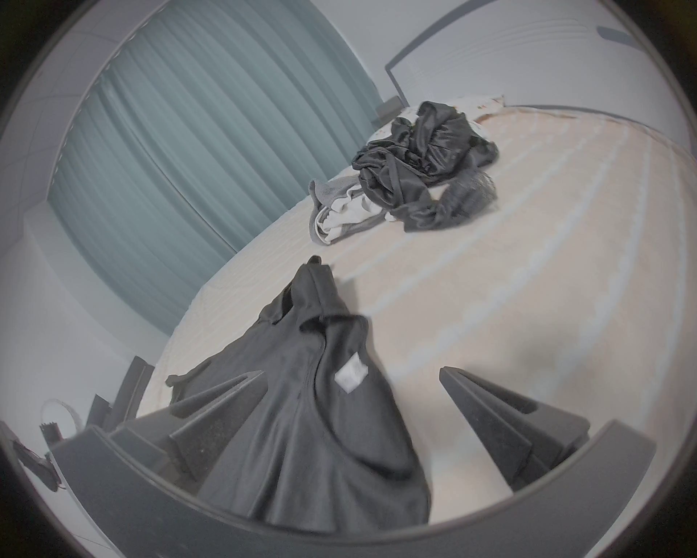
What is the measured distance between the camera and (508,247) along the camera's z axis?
0.154 metres

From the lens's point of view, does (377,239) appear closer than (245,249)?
Yes

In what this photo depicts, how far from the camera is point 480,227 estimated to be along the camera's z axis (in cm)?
19.2

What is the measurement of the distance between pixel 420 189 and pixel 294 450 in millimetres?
370

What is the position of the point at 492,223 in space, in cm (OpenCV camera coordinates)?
(17.3, -6.6, 18.5)

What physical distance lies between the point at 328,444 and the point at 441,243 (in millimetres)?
238

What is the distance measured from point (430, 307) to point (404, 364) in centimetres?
5.9

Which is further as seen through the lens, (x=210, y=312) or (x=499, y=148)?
(x=210, y=312)

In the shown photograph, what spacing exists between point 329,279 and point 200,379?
364mm

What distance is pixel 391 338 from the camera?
0.169 meters

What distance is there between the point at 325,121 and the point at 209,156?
2.995ft

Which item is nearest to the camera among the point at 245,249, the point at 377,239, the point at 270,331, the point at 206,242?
the point at 270,331

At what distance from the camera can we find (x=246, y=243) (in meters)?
1.484

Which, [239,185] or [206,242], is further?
[206,242]

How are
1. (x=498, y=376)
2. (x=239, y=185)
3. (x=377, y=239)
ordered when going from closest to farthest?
1. (x=498, y=376)
2. (x=377, y=239)
3. (x=239, y=185)

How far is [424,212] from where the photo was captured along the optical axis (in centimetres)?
24.6

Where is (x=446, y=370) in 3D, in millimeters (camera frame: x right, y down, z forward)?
(50, 46, 84)

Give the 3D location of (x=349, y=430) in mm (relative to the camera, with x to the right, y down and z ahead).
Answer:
(1, 121, 126)

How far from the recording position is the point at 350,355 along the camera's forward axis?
0.564ft

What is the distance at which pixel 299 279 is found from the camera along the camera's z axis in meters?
0.214

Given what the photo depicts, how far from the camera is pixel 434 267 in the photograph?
0.640 ft

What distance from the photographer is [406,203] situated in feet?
0.928

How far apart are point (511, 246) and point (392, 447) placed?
20.9 centimetres
